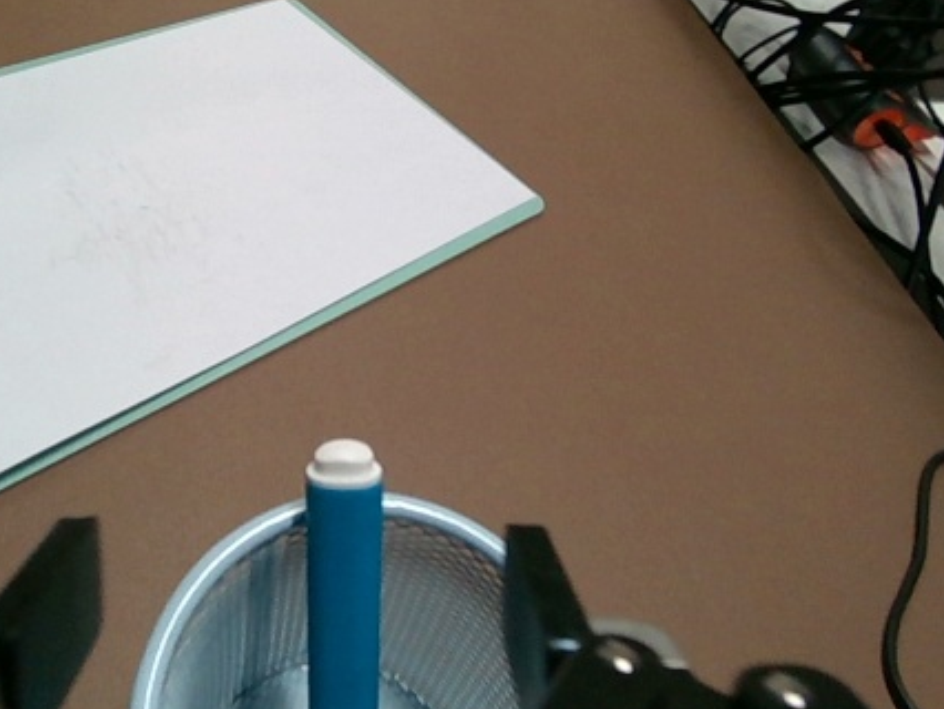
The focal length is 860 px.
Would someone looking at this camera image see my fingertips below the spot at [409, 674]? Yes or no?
No.
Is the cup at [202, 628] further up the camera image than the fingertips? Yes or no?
No.
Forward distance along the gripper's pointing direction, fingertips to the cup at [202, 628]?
Around 1.4cm.
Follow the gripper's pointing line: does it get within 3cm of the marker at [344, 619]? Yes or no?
Yes.
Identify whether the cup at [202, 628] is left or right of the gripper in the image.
Left.
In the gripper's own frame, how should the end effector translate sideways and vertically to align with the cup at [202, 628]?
2.3cm to the left, 2.3cm down.
